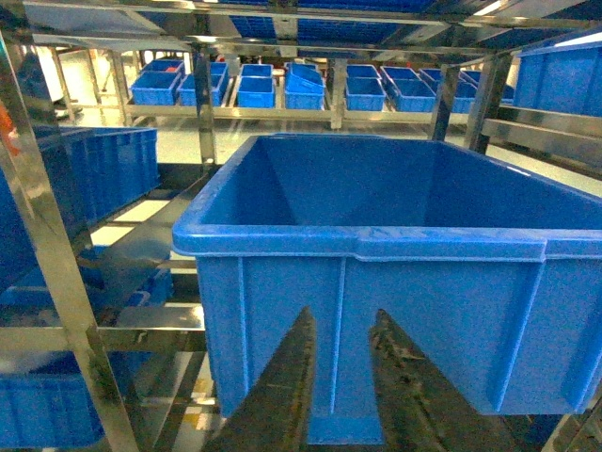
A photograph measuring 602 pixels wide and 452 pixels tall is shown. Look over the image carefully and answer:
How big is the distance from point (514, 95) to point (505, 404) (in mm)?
1002

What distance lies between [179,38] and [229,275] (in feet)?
2.290

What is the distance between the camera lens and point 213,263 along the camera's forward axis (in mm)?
243

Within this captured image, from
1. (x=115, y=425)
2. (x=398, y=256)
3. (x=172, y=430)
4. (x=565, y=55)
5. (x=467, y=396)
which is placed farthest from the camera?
(x=565, y=55)

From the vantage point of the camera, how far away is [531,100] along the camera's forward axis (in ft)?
3.336

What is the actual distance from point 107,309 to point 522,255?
43.4 centimetres

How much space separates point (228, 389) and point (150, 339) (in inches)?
7.19

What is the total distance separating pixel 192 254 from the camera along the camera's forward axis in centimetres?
23.3

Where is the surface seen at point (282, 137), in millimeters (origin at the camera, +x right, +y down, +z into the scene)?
(-44, -176, 676)

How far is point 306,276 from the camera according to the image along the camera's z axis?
9.78 inches

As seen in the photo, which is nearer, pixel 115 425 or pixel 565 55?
pixel 115 425

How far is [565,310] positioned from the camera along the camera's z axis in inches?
10.64

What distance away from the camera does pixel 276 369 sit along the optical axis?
0.074 metres

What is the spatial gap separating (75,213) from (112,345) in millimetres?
162

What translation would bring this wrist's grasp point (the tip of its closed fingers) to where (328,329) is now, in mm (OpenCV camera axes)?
(6, 45, 167)

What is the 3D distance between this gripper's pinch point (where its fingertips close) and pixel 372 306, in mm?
166

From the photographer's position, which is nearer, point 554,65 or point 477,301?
point 477,301

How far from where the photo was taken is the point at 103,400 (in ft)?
1.594

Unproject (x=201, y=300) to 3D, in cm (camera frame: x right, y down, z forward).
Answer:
(-7.5, 4.7, 26.7)

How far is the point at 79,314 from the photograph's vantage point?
0.410 meters

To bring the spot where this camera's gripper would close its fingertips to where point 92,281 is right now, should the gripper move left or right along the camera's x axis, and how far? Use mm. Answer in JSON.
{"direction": "left", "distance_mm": 244}

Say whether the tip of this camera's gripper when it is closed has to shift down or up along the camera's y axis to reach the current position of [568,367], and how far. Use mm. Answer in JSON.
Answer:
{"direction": "down", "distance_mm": 83}

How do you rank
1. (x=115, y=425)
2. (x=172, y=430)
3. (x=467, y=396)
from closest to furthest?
(x=467, y=396) < (x=115, y=425) < (x=172, y=430)

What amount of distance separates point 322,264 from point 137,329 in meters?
0.288

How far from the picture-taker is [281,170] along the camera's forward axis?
0.686 meters

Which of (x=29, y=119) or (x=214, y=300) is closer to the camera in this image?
(x=214, y=300)

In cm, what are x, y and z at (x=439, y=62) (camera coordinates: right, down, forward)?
(34.4, -44.7, 96.8)
